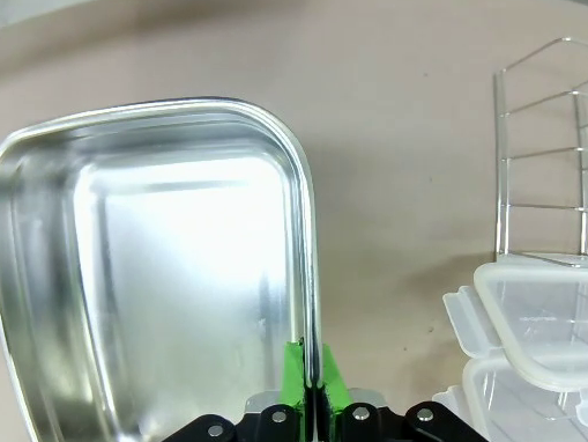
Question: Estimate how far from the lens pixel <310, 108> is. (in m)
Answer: 0.321 metres

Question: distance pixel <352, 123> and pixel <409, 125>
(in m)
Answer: 0.045 metres

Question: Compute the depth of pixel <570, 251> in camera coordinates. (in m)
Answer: 0.311 metres

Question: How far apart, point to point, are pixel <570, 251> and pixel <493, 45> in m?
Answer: 0.189 metres

